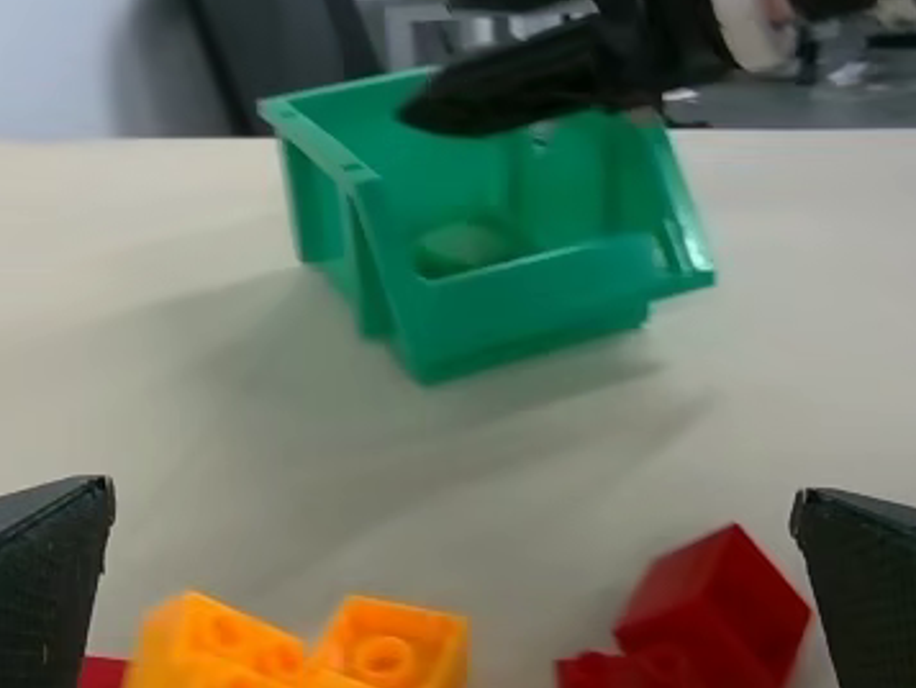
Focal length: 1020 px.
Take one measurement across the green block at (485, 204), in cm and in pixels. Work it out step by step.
Real size: about 17.7 cm
Endpoints: (301, 254), (673, 154)
Size in the image = sqrt((673 - 301)^2 + (254 - 154)^2) = 385 px
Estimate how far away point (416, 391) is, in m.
0.379
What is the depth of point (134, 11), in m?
0.955
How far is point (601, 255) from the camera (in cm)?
36.8
